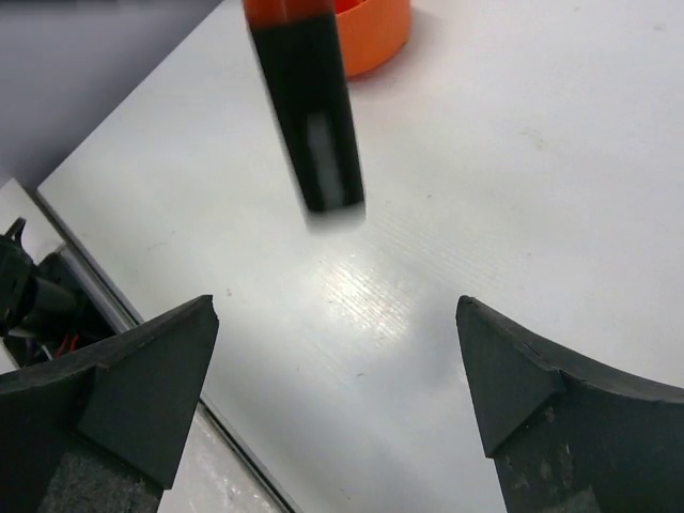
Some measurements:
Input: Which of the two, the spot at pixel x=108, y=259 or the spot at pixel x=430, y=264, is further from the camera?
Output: spot at pixel x=108, y=259
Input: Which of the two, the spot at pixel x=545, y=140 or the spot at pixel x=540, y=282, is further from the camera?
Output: spot at pixel x=545, y=140
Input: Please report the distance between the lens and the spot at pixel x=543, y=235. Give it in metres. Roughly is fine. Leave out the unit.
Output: 0.36
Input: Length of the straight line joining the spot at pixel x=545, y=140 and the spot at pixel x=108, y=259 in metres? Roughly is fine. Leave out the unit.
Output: 0.50
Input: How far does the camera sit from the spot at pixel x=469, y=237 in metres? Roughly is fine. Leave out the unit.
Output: 0.38
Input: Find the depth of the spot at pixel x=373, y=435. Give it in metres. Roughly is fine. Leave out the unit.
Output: 0.33
